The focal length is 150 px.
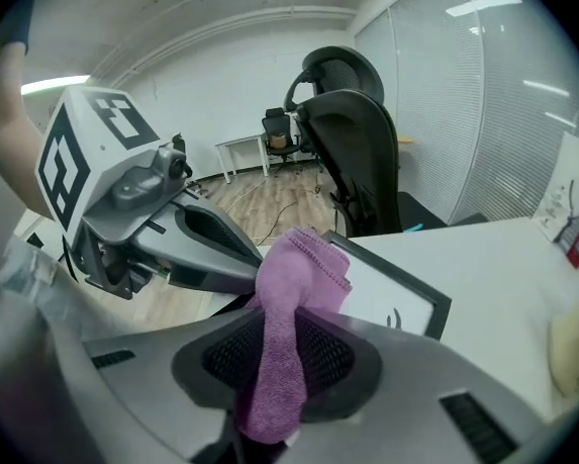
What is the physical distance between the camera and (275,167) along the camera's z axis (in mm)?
3099

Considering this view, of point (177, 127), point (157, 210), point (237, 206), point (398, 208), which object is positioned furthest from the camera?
point (177, 127)

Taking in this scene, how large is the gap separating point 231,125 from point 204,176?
128.8 cm

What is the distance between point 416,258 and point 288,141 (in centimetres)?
306.8

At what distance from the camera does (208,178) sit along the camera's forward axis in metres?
3.155

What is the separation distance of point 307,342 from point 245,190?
2.516 m

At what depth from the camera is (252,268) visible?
0.395 feet

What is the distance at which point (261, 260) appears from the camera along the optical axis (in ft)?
0.441

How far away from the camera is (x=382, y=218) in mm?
349

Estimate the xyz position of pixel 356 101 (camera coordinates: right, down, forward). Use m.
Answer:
(0.095, -0.182, 0.168)

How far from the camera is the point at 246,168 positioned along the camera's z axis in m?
3.072

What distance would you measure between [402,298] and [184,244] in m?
0.183

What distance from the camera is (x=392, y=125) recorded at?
0.535 ft

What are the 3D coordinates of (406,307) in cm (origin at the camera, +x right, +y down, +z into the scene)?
(10.5, 6.6, 11.0)

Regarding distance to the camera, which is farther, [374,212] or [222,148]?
[222,148]

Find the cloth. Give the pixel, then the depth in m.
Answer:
(297,276), 0.121 m

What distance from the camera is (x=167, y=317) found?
863 millimetres

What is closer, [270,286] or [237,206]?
[270,286]
